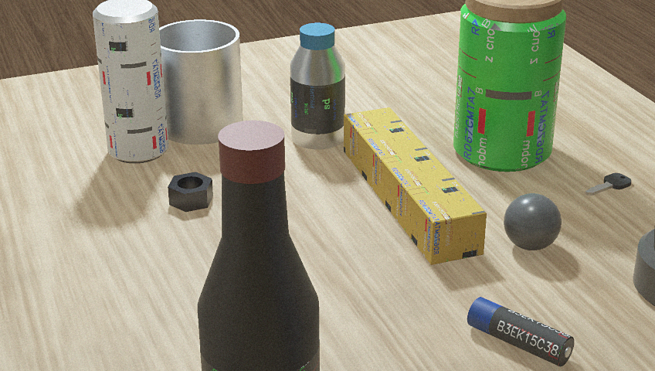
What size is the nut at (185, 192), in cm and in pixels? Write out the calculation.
Real size ~ 3.5 cm
Endpoints: (168, 195), (211, 189)
Apparent size = sqrt((211 - 168)**2 + (195 - 189)**2) = 43 px
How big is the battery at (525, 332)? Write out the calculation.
Real size ~ 7.3 cm
Endpoints: (470, 307), (571, 354)
Apparent size = sqrt((571 - 470)**2 + (354 - 307)**2) = 111 px
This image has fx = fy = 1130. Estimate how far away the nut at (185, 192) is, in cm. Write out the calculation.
Distance from the camera = focal length * real size / apparent size = 1130 * 3.5 / 43 = 92.0 cm
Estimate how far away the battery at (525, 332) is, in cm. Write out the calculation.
Distance from the camera = focal length * real size / apparent size = 1130 * 7.3 / 111 = 74.3 cm
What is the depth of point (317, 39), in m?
0.957
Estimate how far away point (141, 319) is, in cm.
77.9
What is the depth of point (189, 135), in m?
1.004
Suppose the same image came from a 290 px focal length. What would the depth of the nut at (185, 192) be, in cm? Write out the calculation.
Distance from the camera = focal length * real size / apparent size = 290 * 3.5 / 43 = 23.6 cm
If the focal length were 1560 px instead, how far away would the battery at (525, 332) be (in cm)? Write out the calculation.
Distance from the camera = focal length * real size / apparent size = 1560 * 7.3 / 111 = 102.6 cm
